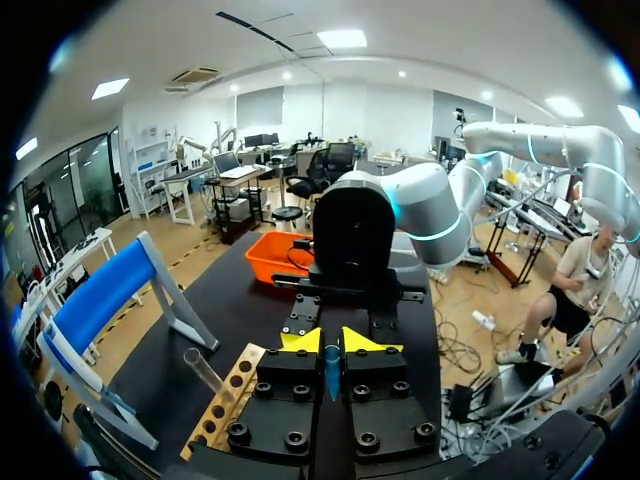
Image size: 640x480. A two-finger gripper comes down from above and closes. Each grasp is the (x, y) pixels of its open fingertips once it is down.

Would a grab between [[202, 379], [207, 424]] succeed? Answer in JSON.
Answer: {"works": false, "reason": "finger_hits_object"}

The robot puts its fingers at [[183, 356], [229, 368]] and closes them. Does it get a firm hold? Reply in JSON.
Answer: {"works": true}

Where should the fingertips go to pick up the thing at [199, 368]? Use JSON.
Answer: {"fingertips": [[190, 379], [215, 357]]}

